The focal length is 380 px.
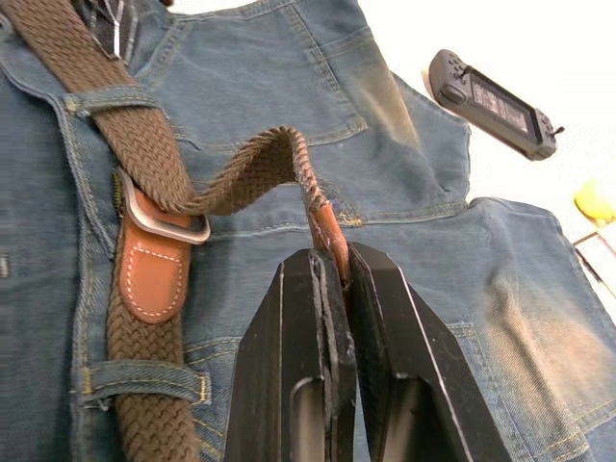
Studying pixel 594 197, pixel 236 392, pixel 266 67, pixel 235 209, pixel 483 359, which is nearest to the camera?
pixel 236 392

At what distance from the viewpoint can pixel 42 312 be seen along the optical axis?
0.14 metres

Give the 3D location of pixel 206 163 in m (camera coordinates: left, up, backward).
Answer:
(0.061, 0.040, -0.226)

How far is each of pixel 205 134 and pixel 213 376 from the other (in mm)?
151

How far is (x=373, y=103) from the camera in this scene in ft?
1.14

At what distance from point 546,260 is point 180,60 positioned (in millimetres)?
375

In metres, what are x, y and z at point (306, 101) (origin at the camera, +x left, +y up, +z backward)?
(0.001, 0.109, -0.320)

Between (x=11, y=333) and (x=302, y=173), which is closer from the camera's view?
(x=302, y=173)

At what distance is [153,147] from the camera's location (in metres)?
0.18

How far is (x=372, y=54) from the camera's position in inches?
14.09

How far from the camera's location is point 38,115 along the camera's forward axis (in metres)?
0.18

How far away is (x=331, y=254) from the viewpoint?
0.09 metres

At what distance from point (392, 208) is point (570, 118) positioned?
452 mm

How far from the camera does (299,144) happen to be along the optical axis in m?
0.12

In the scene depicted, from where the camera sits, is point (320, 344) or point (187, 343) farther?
point (187, 343)

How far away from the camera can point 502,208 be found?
37.6cm

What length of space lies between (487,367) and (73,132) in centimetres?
27.4

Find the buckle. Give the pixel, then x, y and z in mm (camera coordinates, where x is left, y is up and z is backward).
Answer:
[159,218], at (65, 5, -164)
